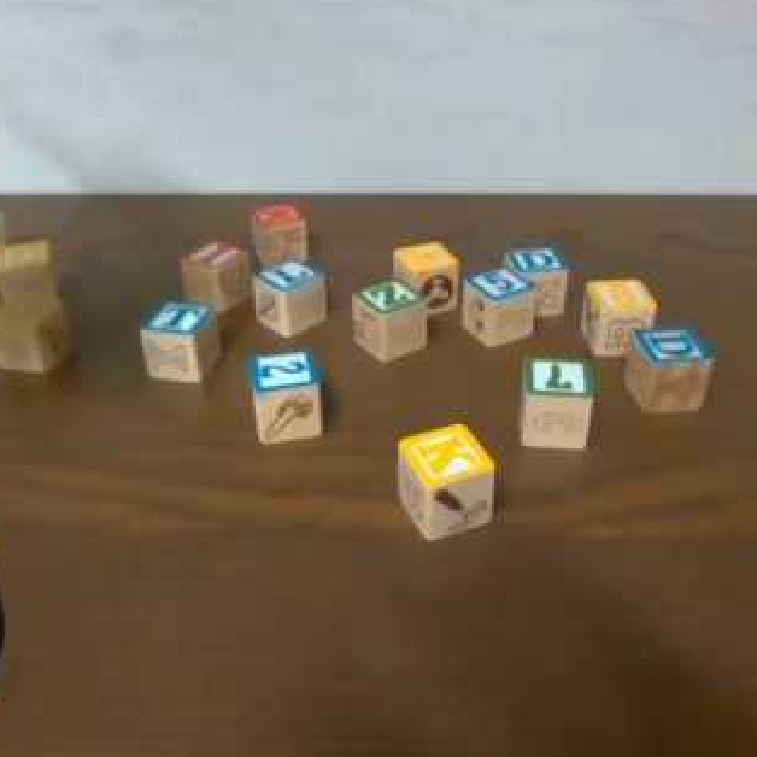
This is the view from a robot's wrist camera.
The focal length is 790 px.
Sweeping a vertical line from the image's left edge toward its right, would it reach the wooden cube located at x=447, y=473 before the yellow-faced cube located at x=618, y=300?

Yes

If you subtract the horizontal image position of the yellow-faced cube located at x=618, y=300 from that of the wooden cube located at x=447, y=473, measured from the left edge, is the result positive?

No

